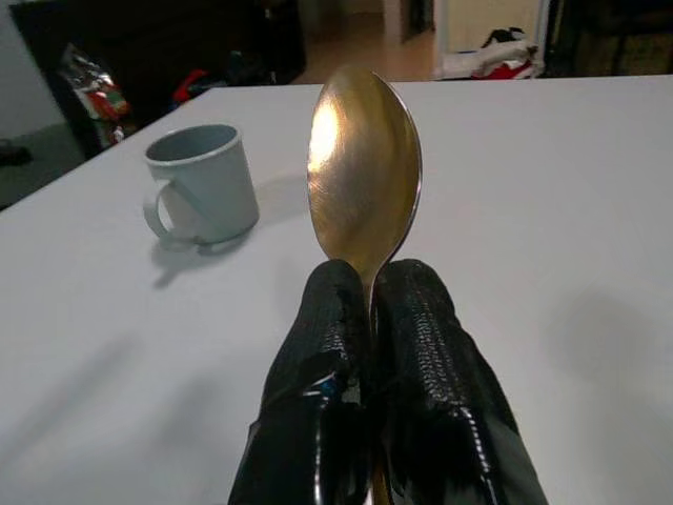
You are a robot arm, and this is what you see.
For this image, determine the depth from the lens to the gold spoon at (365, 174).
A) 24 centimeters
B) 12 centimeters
B
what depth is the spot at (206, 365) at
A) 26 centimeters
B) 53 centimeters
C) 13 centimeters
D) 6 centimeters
A
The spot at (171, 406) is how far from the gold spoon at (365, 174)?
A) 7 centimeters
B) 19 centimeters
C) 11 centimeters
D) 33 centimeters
B
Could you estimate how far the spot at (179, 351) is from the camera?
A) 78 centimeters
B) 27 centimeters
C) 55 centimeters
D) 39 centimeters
B
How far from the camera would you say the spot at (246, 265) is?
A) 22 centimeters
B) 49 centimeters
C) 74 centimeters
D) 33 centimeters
D
